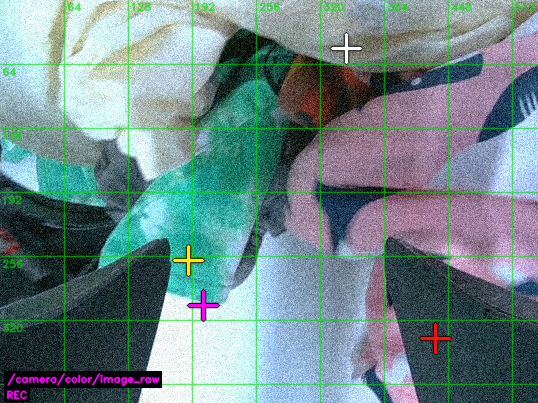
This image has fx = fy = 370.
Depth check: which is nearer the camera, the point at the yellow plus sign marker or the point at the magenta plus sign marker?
The point at the yellow plus sign marker.
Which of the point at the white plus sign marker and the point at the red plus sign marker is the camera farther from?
The point at the white plus sign marker.
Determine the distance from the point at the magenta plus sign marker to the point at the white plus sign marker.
~30.1 centimetres.
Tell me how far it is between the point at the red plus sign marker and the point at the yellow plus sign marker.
~17.2 centimetres.
